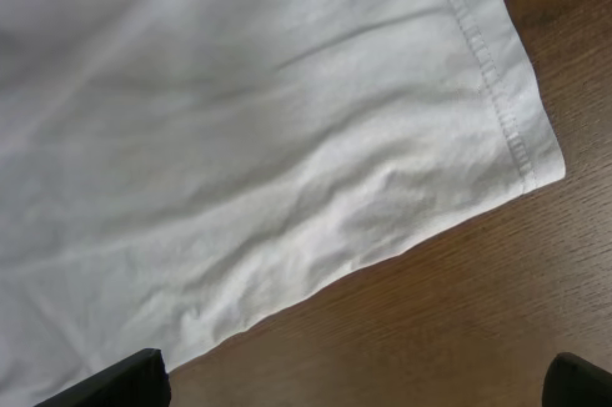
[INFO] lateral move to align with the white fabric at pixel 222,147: 0.07 meters left.
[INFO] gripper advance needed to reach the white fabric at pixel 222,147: 0.14 meters.
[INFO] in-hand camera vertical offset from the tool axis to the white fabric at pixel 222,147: 0.02 meters up.
